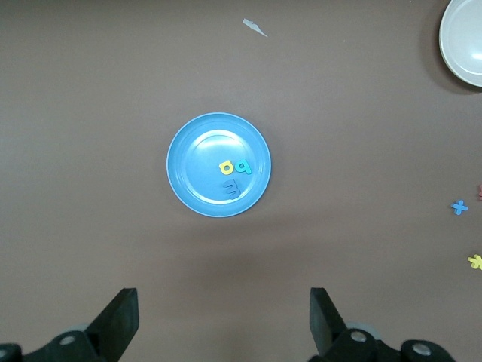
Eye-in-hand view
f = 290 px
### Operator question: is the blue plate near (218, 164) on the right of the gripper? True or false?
False.

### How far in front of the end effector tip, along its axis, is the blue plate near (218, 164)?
16.1 in.

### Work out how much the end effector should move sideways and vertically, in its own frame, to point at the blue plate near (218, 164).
1.5 in left and 2.6 in up.

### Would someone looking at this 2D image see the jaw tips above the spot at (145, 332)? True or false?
True.

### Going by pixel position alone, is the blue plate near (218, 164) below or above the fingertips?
Above.

